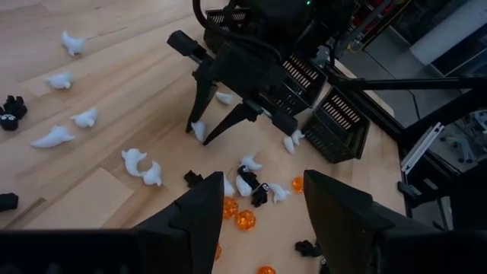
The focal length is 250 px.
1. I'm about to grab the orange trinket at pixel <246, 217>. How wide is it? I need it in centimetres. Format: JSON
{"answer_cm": 2.3}
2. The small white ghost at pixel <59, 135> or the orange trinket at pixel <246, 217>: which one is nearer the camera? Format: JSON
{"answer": "small white ghost"}
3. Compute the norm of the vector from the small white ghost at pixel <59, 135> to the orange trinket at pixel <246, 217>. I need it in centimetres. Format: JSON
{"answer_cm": 21.2}
